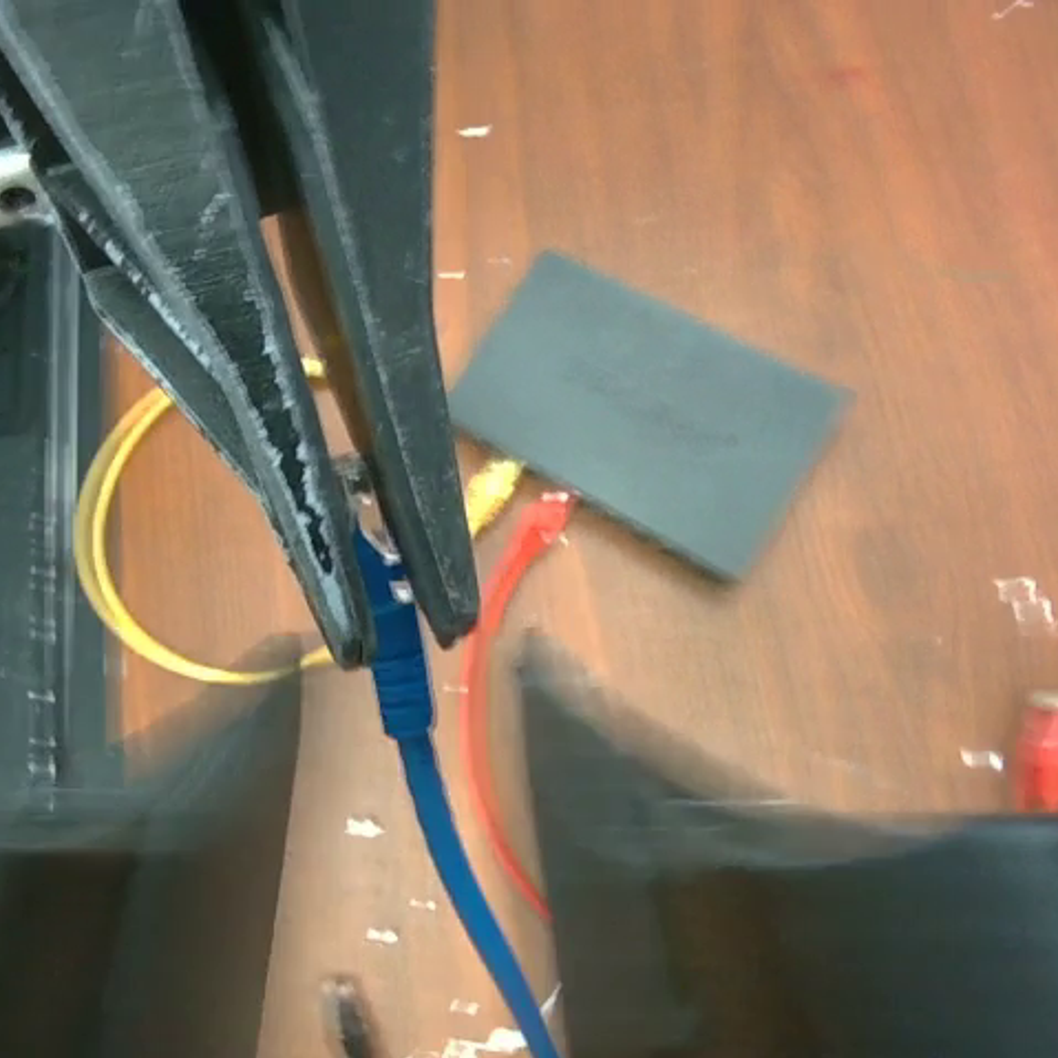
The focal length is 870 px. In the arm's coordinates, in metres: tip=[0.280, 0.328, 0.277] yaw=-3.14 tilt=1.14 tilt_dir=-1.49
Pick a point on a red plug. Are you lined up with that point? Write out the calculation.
Red plug: at (1052, 745)
Where the gripper would land if lowered straight down: (407, 648)
Gap right in the image ≈ 0.219 m
Gap up in the image ≈ -0.010 m
Image right, in the arm's axes = (cos(yaw), sin(yaw)) = (cos(-3.14), sin(-3.14)) = (-1.000, -0.002)
Image up, in the arm's axes = (-sin(yaw), cos(yaw)) = (0.002, -1.000)
Move = gap right × image right + gap up × image up = 0.219 × (-1.000, -0.002) + (-0.010) × (0.002, -1.000) = (-0.219, 0.010) m
Target = tip + move = (0.280, 0.328) + (-0.219, 0.010) = (0.061, 0.338) m
Length of the move = √((-0.219)² + 0.010²) = 0.219 m
Lined up (within 0.02 m)? 0.219 ≥ 0.02, so no
